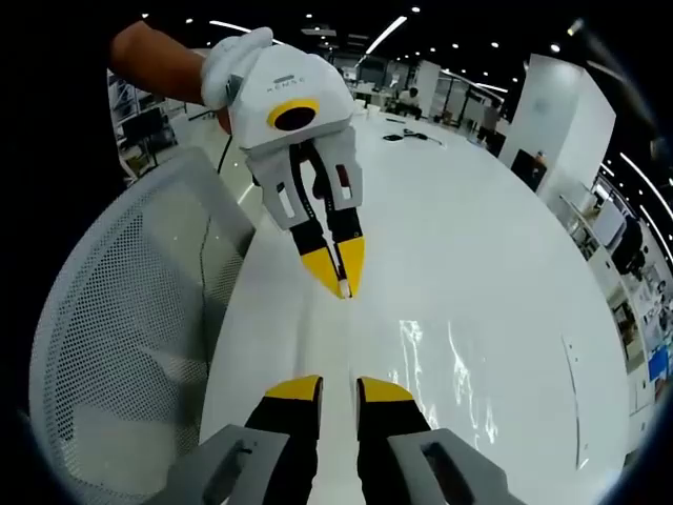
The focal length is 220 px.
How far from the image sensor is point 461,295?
28.7cm

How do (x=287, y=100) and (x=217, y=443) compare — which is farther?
(x=287, y=100)

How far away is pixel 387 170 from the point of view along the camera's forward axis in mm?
514

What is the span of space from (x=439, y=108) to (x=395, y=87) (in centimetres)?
129.3

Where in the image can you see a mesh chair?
(127, 347)

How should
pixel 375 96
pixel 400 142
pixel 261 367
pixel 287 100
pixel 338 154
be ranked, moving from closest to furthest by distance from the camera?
pixel 287 100, pixel 338 154, pixel 261 367, pixel 400 142, pixel 375 96

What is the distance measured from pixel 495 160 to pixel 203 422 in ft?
5.471

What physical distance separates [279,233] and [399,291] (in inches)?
7.51

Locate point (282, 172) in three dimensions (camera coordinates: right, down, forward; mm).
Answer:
(-39, -72, 146)

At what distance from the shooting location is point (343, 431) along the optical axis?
16.7cm

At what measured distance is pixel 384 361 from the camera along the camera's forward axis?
21.7cm

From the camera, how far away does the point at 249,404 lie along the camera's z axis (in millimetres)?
172

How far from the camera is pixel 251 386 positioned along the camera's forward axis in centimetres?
18.4

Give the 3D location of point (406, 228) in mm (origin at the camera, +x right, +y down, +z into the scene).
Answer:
(120, -73, 364)

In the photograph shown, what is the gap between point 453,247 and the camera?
352mm

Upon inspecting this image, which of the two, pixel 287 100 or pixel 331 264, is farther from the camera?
pixel 331 264

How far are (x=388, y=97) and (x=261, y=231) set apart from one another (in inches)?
209.85

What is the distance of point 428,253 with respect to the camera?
1.094 feet
